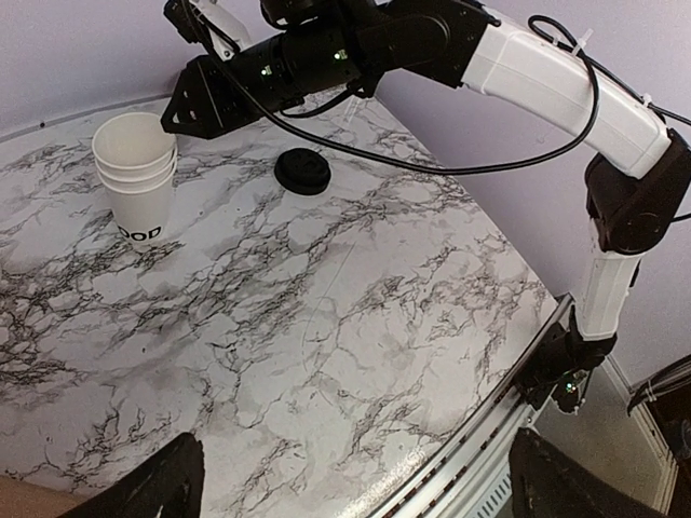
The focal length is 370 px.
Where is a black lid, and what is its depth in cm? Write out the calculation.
Location: (303, 172)
Edge pixels: (276, 162), (330, 180)
Apparent size = sqrt((330 - 276)^2 + (180 - 162)^2) = 57 px
Physical size ≈ 8.7 cm
Depth = focal length * physical size / apparent size = 370 * 8.7 / 57 = 56.5 cm
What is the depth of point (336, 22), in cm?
20.5
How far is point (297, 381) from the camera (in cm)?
38.6
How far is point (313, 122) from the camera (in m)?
0.66
